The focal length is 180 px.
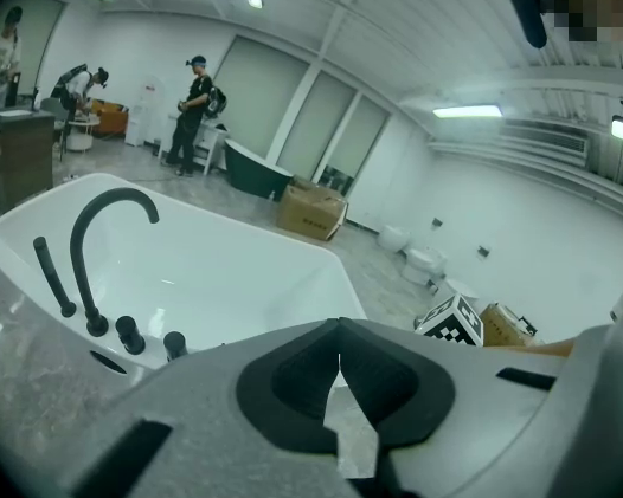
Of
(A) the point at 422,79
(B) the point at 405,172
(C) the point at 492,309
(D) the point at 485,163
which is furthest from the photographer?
(B) the point at 405,172

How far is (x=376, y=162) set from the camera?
127.49 inches

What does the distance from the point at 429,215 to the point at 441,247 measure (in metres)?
0.766

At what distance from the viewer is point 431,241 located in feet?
9.710

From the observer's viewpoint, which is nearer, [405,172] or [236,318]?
[236,318]

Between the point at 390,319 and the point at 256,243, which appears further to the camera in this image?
the point at 390,319

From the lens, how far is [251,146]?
114.71 inches

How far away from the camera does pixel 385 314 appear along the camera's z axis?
1.658m

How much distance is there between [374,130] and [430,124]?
3.948 ft

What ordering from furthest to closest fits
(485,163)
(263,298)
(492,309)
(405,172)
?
(405,172)
(485,163)
(492,309)
(263,298)

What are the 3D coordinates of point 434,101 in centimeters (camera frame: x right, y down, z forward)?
(188.0, -231.5, 185.8)

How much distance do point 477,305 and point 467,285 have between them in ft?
1.160

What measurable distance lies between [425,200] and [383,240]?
133.9 centimetres

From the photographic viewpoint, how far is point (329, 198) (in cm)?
217.1

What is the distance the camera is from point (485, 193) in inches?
81.78

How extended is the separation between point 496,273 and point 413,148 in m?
2.948

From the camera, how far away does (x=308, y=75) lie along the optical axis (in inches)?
91.84

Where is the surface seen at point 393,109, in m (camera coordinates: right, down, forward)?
(1.597, -2.795, 2.717)

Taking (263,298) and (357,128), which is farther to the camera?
(357,128)

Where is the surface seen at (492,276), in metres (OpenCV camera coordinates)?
(2.546, 0.461, 1.822)

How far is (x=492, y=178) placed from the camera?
196.0cm

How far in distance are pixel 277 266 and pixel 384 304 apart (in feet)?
4.401

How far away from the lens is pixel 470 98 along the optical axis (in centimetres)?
131.1
